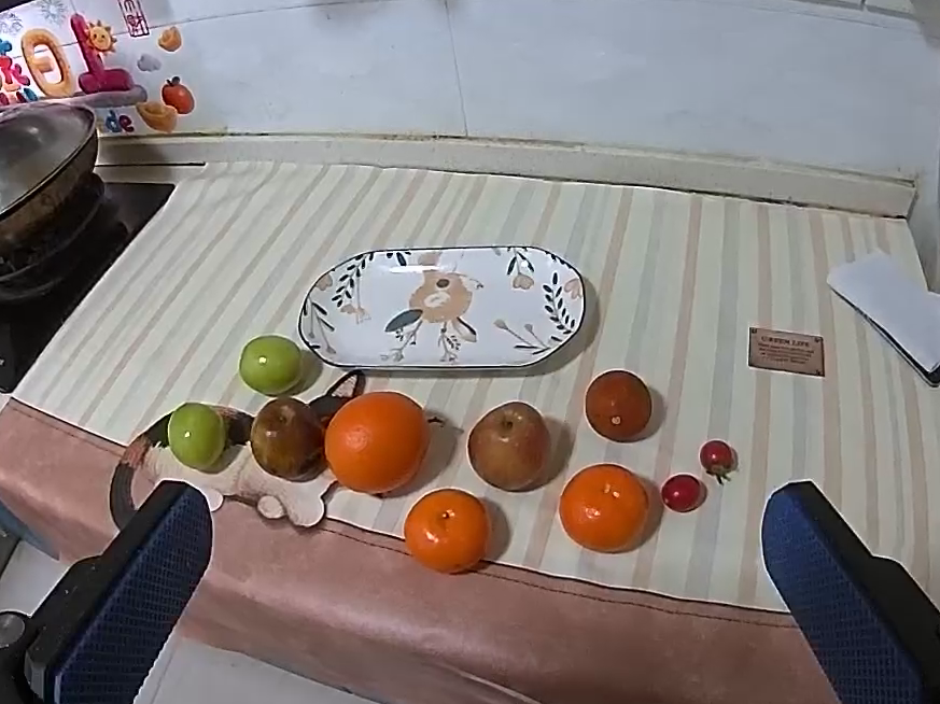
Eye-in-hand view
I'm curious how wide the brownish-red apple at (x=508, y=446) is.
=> The real-world width of the brownish-red apple at (x=508, y=446) is close to 6.4 cm.
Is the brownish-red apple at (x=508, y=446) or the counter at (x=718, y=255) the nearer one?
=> Of the brownish-red apple at (x=508, y=446) and the counter at (x=718, y=255), the lower depth value goes to the brownish-red apple.
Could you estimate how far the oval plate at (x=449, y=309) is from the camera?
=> From the viewpoint of this photo, the oval plate at (x=449, y=309) is 66.1 cm away.
